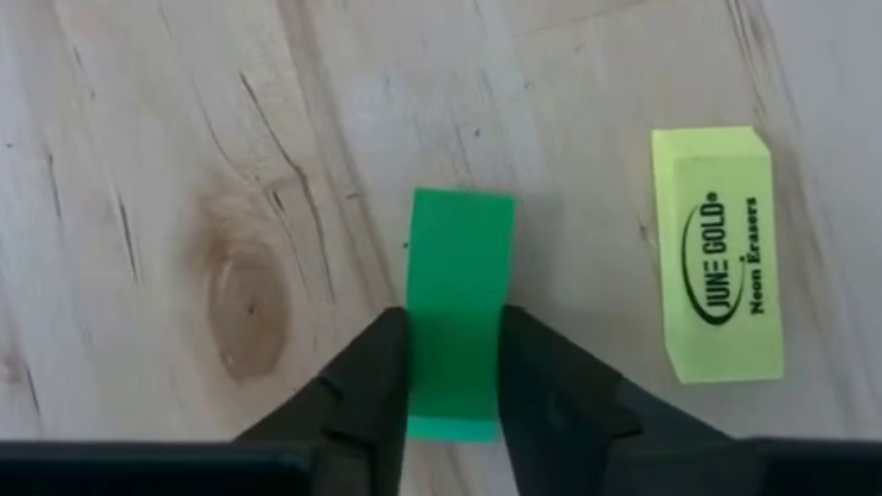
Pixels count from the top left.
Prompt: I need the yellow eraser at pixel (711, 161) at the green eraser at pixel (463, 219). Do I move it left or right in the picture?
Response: Left

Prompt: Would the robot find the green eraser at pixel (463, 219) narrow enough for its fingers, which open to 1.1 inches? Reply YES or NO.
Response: YES

